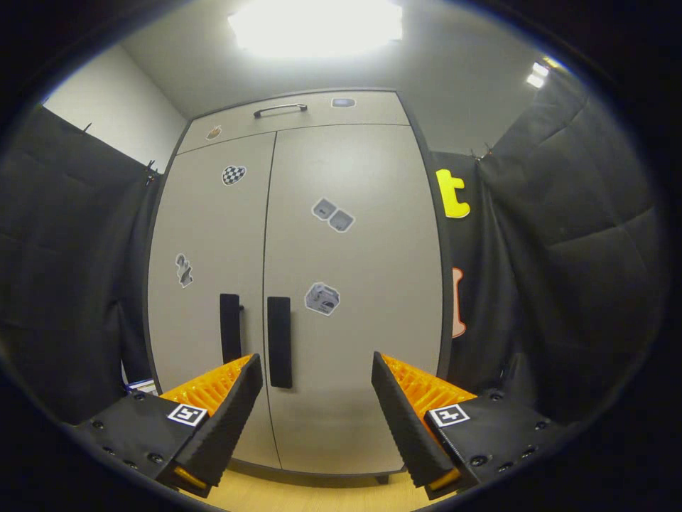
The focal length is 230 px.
Camera distance of the pale grey double-door shoe cabinet at pixel [354, 284]? 295 mm
From the camera's viewpoint, is the spot at [250, 372] closer in than the spot at [290, 140]? (yes/no) yes
The spot at [162, 311] — depth? 297 mm
please estimate depth for the spot at [312, 257] 305 mm
